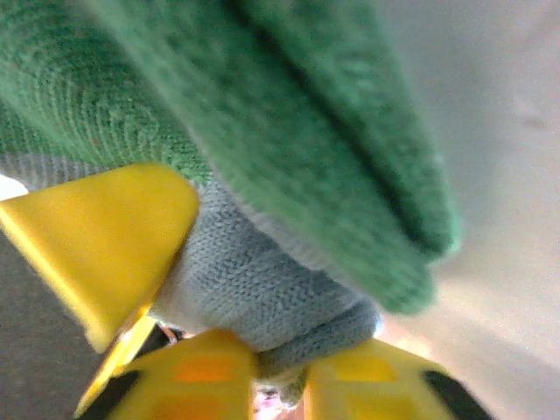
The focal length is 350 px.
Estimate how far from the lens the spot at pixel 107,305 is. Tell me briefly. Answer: Approximately 7.4 cm.
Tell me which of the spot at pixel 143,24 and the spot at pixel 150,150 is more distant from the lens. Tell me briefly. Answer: The spot at pixel 150,150 lies farther out.
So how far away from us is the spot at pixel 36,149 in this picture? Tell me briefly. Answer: Looks like 9.1 cm.
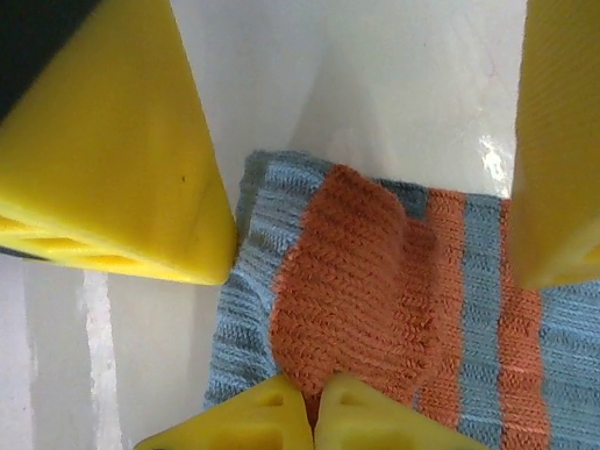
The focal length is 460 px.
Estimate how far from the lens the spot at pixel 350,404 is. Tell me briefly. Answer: Approximately 7.8 cm.
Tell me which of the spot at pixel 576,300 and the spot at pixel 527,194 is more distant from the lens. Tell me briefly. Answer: The spot at pixel 576,300 lies farther out.
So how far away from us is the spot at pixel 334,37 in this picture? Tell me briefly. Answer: Looks like 13.5 cm.
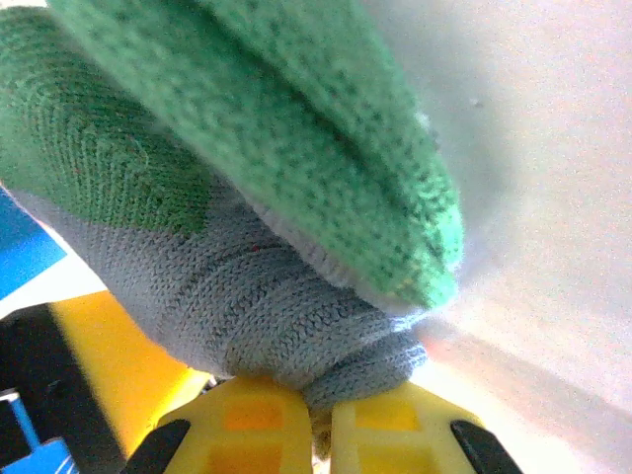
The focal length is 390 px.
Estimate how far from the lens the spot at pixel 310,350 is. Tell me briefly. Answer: Approximately 6.9 cm.
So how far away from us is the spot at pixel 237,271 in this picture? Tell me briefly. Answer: Looks like 7.6 cm.
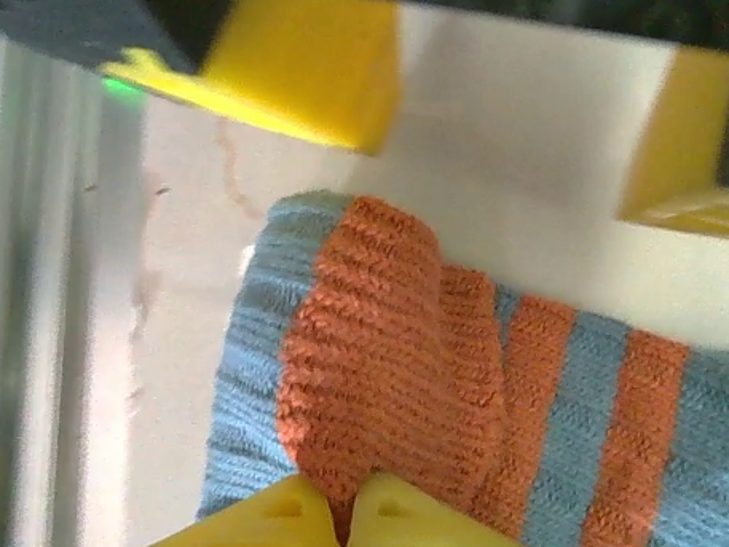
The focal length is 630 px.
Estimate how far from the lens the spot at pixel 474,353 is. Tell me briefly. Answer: Approximately 10.9 cm.
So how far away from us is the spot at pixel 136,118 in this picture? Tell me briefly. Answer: Looks like 13.9 cm.
